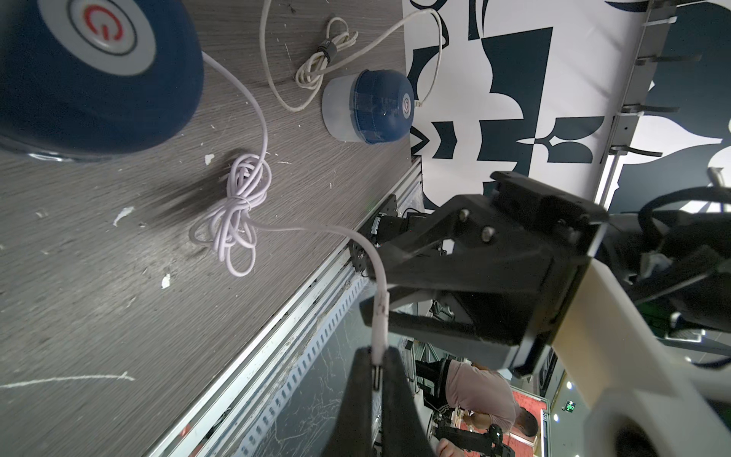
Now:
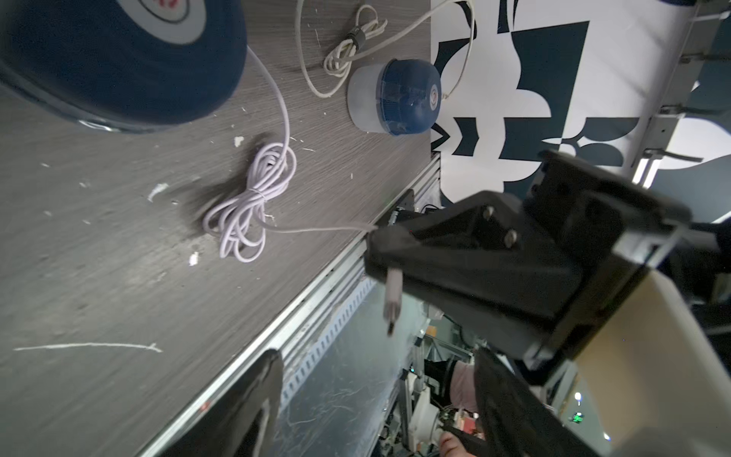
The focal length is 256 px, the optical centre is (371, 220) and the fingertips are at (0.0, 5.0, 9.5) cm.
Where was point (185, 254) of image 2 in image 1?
[157, 278]
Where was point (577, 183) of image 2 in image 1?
[524, 200]
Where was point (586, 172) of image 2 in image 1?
[530, 190]
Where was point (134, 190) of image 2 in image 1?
[97, 216]
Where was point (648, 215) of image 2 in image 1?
[579, 219]
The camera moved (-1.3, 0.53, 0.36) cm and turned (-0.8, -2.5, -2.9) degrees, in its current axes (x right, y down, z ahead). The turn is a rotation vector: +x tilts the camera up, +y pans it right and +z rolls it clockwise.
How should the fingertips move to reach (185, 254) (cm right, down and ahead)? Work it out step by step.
Match in image 1: (157, 278)
Lens distortion: small
Without the rotation = (157, 278) rotated by (0.8, 2.5, 2.9) degrees = (173, 262)
Disparity in x = 173 - 185 = -12 px
Pixels from centre = 173 - 371 = -198 px
Depth = (focal length * move right - pixels from centre * move ahead) / disparity = (256 * (-1.3) - (-198) * 0.36) / (-12) = (-332.8 - (-71.28)) / (-12) = -261.52 / (-12) = 21.8 cm
Right of the camera = (x - centre x) * depth / focal length = (185 - 371) * 21.8 / 256 = -15.8 cm
Down from the camera = (y - centre y) * depth / focal length = (254 - 220) * 21.8 / 256 = 2.9 cm
Offset = (right, down, depth) - fingertips = (-15.8, 2.9, 21.8) - (0.0, 5.0, 9.5) = (-15.8, -2.1, 12.3) cm
Between the fingers? no
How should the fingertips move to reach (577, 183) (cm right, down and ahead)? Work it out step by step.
Match in image 1: (524, 200)
Lens distortion: small
Without the rotation = (524, 200) rotated by (0.8, 2.5, 2.9) degrees = (541, 204)
Disparity in x = 541 - 577 = -36 px
Pixels from centre = 541 - 371 = 170 px
Depth = (focal length * move right - pixels from centre * move ahead) / disparity = (256 * (-1.3) - 170 * 0.36) / (-36) = (-332.8 - 61.2) / (-36) = -394 / (-36) = 10.9 cm
Right of the camera = (x - centre x) * depth / focal length = (577 - 371) * 10.9 / 256 = 8.8 cm
Down from the camera = (y - centre y) * depth / focal length = (183 - 220) * 10.9 / 256 = -1.6 cm
Offset = (right, down, depth) - fingertips = (8.8, -1.6, 10.9) - (0.0, 5.0, 9.5) = (8.8, -6.6, 1.4) cm
Between the fingers? no
